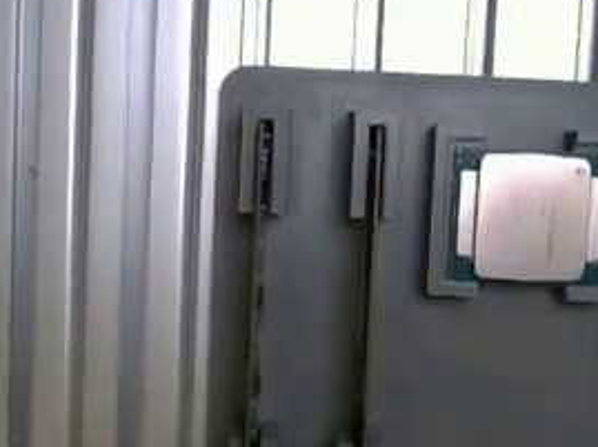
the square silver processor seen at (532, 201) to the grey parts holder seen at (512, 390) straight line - 69mm
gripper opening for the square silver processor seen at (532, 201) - 38mm
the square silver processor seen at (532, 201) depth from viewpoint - 290mm
